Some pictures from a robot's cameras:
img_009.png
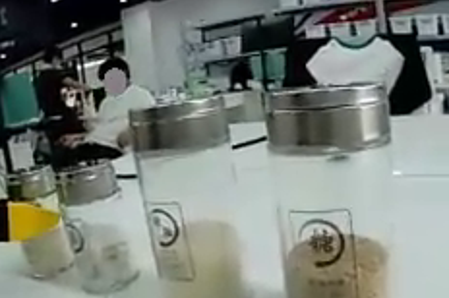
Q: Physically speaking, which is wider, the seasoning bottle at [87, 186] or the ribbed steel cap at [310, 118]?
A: The seasoning bottle.
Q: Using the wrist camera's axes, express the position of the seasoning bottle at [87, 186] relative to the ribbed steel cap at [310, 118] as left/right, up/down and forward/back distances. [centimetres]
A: Left by 13.4 centimeters, then down by 2.1 centimeters, then forward by 9.4 centimeters.
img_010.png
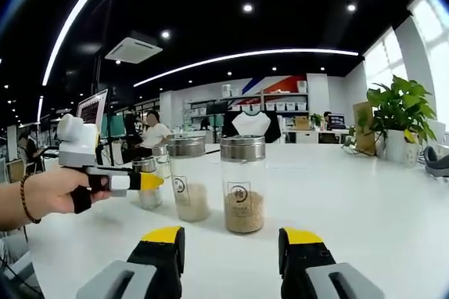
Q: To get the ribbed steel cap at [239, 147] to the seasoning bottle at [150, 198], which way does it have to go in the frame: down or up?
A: Down.
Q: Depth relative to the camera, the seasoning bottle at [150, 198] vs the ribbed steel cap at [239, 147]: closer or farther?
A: Farther.
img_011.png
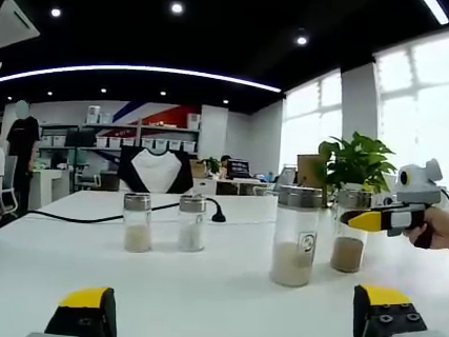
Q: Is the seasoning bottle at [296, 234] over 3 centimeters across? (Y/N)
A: Y.
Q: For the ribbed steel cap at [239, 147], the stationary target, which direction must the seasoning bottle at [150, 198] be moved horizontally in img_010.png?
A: Right.
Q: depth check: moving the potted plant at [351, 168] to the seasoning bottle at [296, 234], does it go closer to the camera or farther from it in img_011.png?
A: Closer.
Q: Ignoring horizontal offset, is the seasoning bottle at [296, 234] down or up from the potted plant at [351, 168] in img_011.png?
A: Down.
